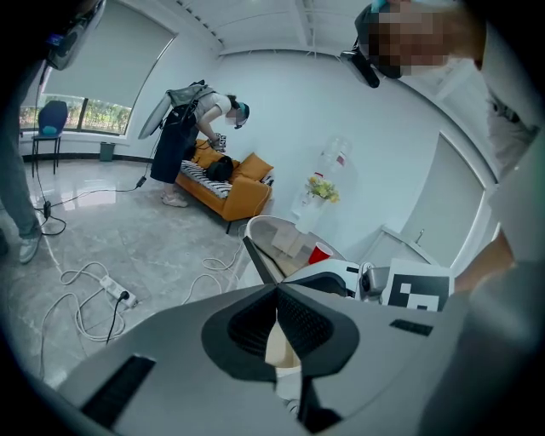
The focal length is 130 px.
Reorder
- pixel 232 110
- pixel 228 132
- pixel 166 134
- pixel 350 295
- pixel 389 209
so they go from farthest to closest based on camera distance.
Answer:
pixel 228 132, pixel 389 209, pixel 232 110, pixel 166 134, pixel 350 295

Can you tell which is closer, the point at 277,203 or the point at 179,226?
the point at 179,226

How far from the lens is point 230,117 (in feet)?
3.551

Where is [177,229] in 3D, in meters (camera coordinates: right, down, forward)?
(-0.774, 0.084, 0.878)

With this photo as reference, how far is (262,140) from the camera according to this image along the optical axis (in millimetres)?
1526

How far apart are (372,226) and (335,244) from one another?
488mm

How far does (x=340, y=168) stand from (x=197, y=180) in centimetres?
137.5

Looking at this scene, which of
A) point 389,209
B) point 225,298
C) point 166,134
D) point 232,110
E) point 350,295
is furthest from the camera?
point 389,209

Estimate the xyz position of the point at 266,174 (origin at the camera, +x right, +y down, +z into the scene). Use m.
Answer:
(-0.109, -0.541, 1.501)

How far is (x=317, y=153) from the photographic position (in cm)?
134.5

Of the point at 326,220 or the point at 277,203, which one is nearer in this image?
the point at 326,220

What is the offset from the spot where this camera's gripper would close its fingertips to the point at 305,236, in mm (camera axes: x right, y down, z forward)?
(172, 51, 643)

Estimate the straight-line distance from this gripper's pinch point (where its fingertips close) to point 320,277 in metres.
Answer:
0.077

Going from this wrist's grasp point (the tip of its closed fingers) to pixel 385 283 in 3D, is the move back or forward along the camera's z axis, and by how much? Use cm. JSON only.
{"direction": "back", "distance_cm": 1.8}

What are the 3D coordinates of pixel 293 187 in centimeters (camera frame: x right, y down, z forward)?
(21.6, -37.1, 149.9)

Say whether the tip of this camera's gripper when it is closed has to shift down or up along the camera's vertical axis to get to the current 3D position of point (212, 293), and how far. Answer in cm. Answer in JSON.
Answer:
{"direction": "down", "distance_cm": 34.8}

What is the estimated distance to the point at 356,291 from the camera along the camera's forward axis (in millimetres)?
122

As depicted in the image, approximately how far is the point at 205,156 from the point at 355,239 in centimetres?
228.2

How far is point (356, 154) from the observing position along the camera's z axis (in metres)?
1.205

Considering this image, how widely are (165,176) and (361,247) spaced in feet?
7.147

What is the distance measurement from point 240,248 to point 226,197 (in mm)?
447

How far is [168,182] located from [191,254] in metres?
0.774

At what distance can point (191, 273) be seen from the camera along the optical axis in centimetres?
63.3

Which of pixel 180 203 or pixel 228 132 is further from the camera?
pixel 228 132

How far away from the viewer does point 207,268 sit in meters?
0.726

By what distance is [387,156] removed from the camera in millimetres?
1079

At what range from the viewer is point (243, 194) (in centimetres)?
110.3
